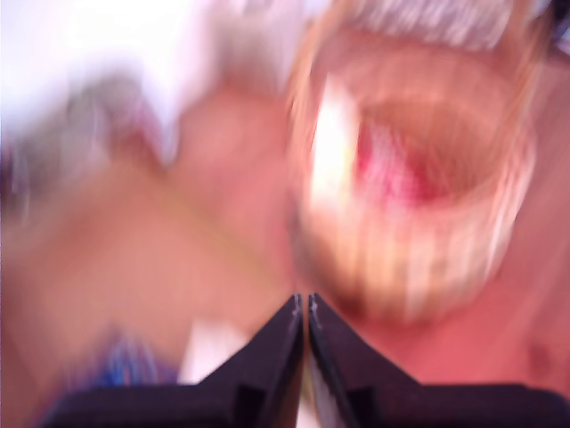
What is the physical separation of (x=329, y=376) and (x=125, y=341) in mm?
252

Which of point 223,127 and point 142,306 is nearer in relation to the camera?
point 142,306

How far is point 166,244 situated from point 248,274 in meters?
0.077

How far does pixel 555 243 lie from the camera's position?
0.308 m

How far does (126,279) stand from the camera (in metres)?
0.324

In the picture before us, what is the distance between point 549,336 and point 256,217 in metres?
0.230

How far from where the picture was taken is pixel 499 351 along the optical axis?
274mm

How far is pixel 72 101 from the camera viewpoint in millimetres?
355

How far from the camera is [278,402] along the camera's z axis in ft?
0.279

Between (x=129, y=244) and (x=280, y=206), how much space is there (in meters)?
0.131

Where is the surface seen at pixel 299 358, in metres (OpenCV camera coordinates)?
(0.002, 0.041, 0.117)

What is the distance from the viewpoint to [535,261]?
0.993 feet

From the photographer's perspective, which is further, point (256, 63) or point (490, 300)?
point (256, 63)

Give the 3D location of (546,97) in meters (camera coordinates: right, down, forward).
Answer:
(0.240, -0.114, 0.381)

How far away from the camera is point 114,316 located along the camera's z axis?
1.016ft

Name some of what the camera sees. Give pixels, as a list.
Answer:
- basket (419, 259)

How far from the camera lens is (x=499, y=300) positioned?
0.291m

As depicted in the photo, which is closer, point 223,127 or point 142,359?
point 142,359
